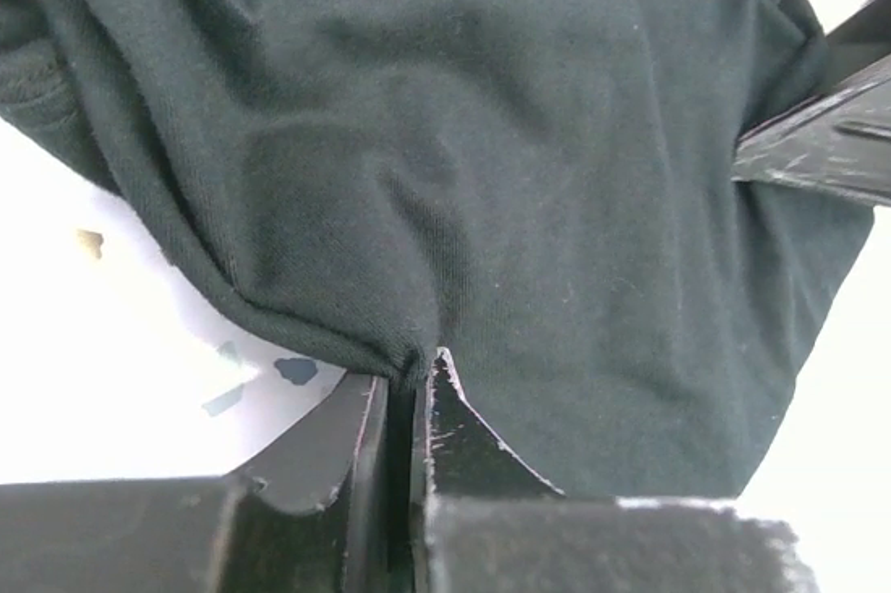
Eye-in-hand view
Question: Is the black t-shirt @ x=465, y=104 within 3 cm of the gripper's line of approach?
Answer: no

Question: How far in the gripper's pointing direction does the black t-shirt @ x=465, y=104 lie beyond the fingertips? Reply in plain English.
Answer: 4.3 cm more.

